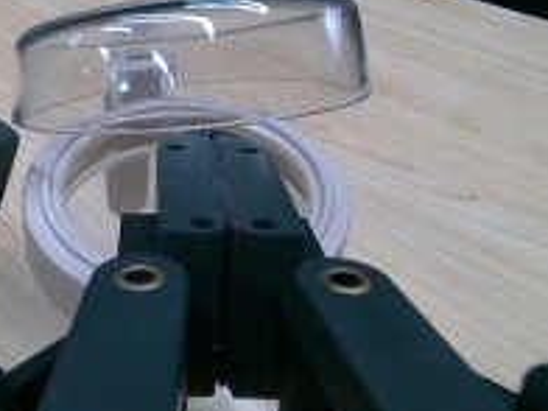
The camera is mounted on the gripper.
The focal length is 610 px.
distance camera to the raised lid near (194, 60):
10.7cm
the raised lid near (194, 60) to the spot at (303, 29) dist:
2.0cm
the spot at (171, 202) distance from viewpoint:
8.6cm
